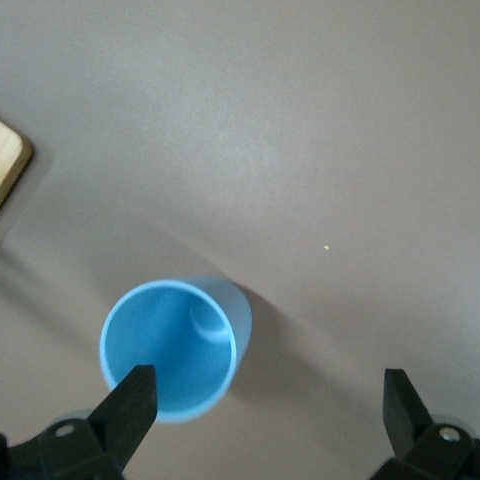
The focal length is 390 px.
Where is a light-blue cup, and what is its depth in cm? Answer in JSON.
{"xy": [172, 345], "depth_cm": 28.4}
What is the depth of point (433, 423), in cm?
11.6
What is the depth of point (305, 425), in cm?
31.5
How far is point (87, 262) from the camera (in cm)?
32.5
